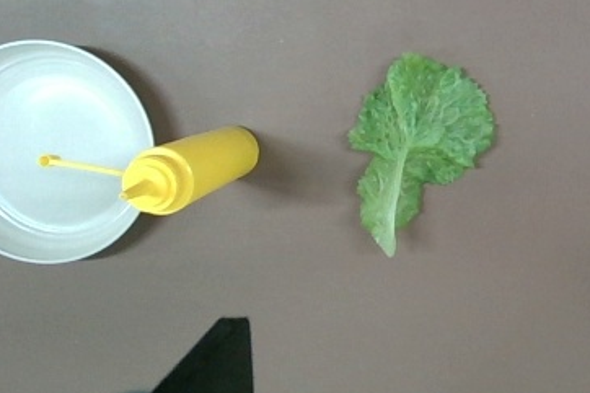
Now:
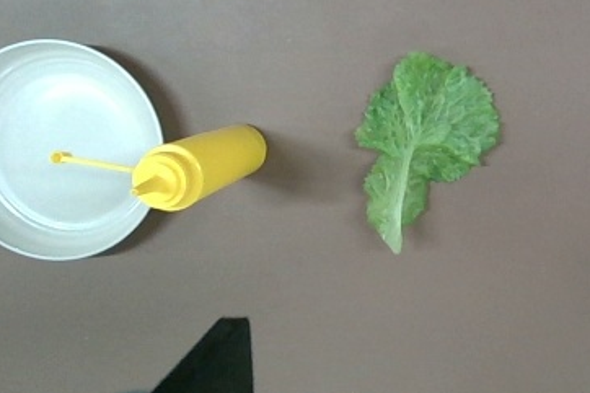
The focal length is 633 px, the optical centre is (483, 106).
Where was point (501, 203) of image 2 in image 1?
[495, 205]
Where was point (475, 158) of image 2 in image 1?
[469, 161]
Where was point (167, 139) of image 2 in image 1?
[157, 141]
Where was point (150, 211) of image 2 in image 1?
[140, 214]
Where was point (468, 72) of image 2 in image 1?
[462, 74]
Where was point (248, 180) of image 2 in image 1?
[240, 182]
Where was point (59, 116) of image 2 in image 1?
[48, 118]
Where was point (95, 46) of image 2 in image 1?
[85, 47]
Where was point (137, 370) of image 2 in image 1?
[128, 375]
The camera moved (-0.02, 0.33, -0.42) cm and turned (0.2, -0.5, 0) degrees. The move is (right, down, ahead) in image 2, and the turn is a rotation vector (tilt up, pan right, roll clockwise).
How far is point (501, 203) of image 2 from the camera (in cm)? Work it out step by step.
Same point in image 1: (495, 205)
Lens distortion: small
Corrected for the turn = (495, 205) rotated by (-0.2, 0.5, 0) degrees = (501, 207)
Parallax in y = 207 - 203 = 4 px, too small to triangulate
Estimated depth ≈ 58.1 cm
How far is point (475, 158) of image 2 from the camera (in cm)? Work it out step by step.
Same point in image 1: (469, 161)
Lens distortion: small
Corrected for the turn = (469, 161) rotated by (-0.2, 0.5, 0) degrees = (475, 163)
Parallax in y = 163 - 158 = 5 px, too small to triangulate
Estimated depth ≈ 56.4 cm
